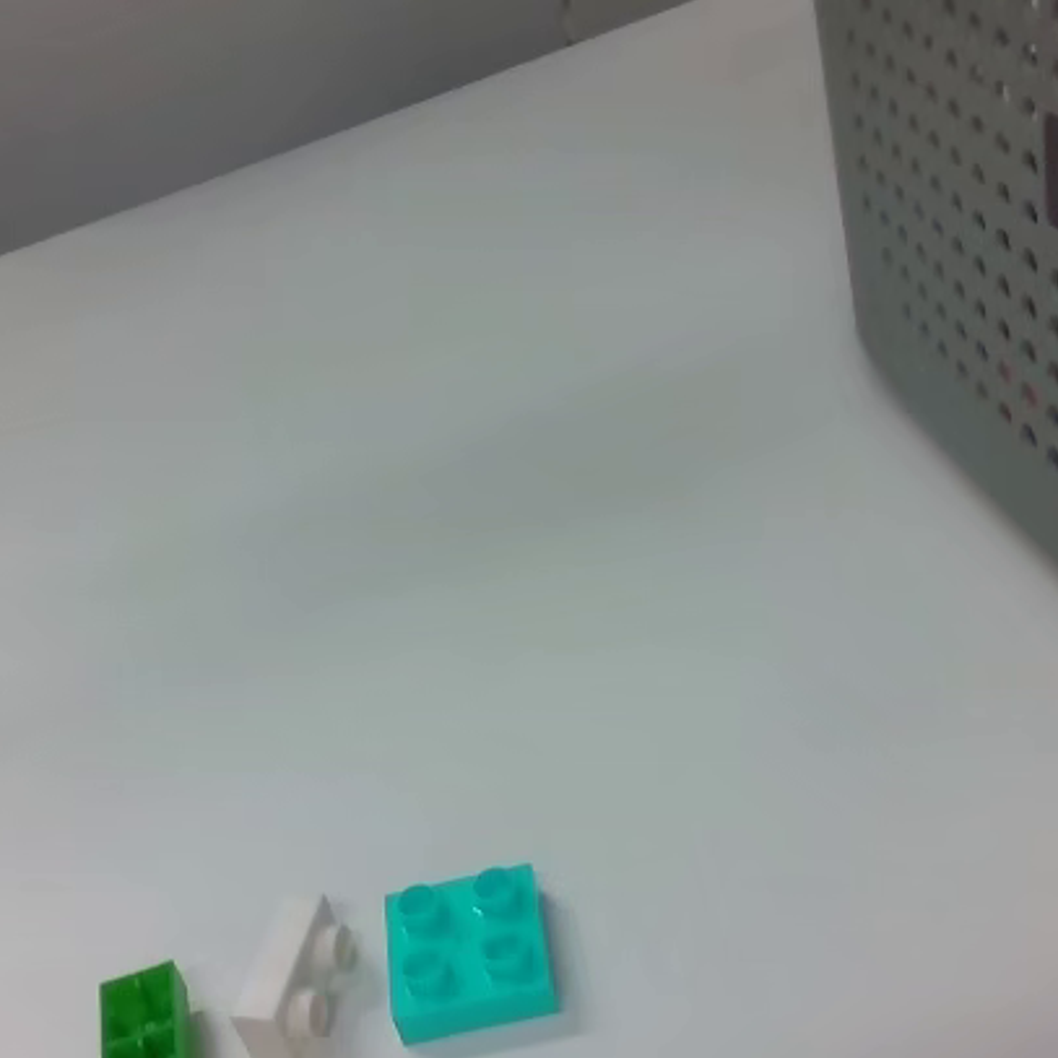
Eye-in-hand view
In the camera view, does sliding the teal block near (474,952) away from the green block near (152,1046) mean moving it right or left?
right

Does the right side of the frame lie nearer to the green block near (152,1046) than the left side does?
no

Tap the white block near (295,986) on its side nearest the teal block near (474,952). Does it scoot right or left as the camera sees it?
left

